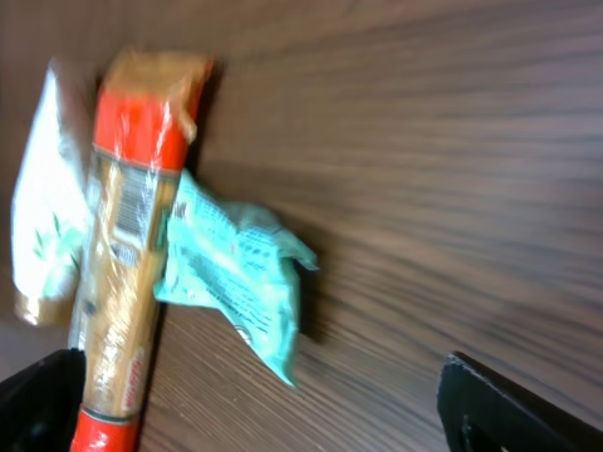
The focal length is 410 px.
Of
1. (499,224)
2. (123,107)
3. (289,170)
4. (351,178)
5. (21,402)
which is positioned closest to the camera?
(21,402)

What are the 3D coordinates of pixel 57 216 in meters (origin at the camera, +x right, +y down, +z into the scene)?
(-0.197, -0.008, 0.309)

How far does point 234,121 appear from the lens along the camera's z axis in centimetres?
23.9

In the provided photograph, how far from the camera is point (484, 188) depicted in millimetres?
167

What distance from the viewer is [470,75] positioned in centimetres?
16.8

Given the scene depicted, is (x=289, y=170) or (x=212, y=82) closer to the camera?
(x=289, y=170)

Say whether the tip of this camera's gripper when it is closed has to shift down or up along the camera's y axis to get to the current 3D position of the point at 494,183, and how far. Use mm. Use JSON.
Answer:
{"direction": "up", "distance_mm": 51}

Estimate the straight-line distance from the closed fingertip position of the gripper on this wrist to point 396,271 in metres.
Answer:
0.11

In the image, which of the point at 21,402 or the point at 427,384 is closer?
the point at 21,402

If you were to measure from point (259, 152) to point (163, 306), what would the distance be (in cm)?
13.4

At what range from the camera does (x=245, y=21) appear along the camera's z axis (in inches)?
9.19

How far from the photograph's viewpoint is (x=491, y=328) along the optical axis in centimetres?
16.6

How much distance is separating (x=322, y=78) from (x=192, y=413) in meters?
0.22

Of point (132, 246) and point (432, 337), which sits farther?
point (132, 246)

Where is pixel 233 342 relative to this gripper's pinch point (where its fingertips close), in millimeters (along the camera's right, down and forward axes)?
(-31, 36, 149)

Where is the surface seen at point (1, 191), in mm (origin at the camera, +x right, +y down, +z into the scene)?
(-361, -42, 453)

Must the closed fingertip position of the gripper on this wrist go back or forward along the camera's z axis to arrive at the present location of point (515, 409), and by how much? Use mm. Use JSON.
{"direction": "back", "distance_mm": 23}

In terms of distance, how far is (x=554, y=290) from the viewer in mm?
155

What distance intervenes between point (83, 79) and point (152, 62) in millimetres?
72

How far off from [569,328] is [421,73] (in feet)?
0.37

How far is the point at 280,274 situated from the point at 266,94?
10.5cm

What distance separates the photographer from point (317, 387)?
211 millimetres

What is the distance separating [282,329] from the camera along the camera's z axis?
0.18 metres

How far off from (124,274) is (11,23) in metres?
0.38

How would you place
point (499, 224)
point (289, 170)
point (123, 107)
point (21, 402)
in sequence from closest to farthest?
1. point (21, 402)
2. point (499, 224)
3. point (289, 170)
4. point (123, 107)

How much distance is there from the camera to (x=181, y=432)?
27.2 centimetres

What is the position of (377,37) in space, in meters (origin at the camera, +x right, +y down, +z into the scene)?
(0.034, -0.086, 0.189)
